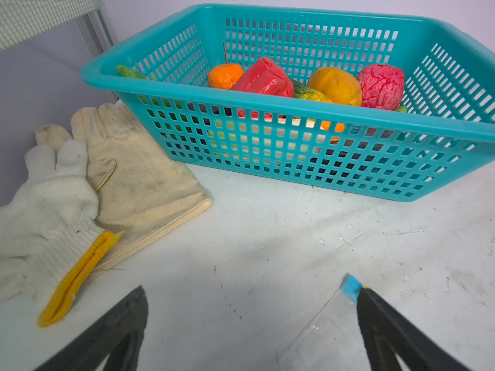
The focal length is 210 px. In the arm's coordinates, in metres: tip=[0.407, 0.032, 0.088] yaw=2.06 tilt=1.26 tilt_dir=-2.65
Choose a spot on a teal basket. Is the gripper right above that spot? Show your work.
Teal basket: at (481, 111)
Going straight down, the gripper lands at: (254, 339)
Offset right in the picture: about 0.199 m
Offset up in the picture: about 0.134 m
Picture right, in the arm's axes = (cos(yaw), sin(yaw)) = (cos(2.06), sin(2.06)) = (-0.470, 0.883)
Picture up, in the arm's axes = (-sin(yaw), cos(yaw)) = (-0.883, -0.470)
Move = offset right * picture right + offset up * picture up = 0.199 * (-0.470, 0.883) + 0.134 * (-0.883, -0.470) = (-0.212, 0.113) m
Goal = tip + move = (0.407, 0.032) + (-0.212, 0.113) = (0.195, 0.145) m
Distance to move = sqrt((-0.212)^2 + 0.113^2) = 0.240 m
Lined up (within 0.02 m)? 0.240 >= 0.02, so no
